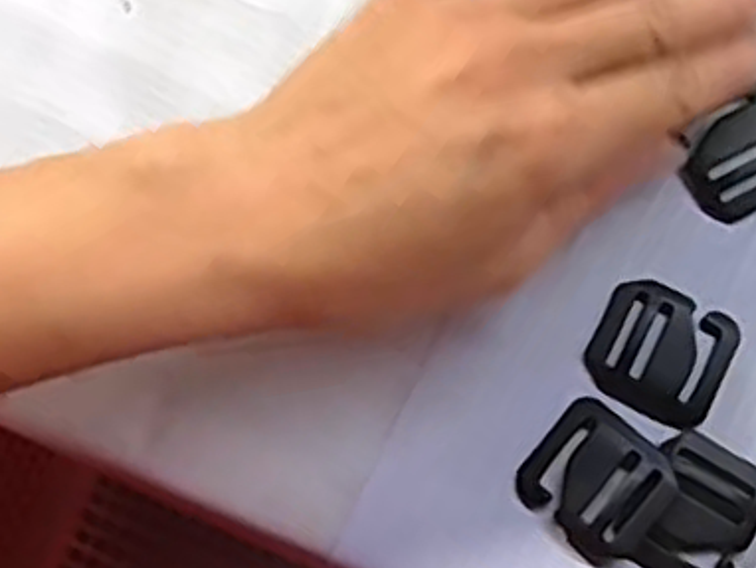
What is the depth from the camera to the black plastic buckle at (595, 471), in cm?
28.4
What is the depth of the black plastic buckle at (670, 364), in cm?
29.3
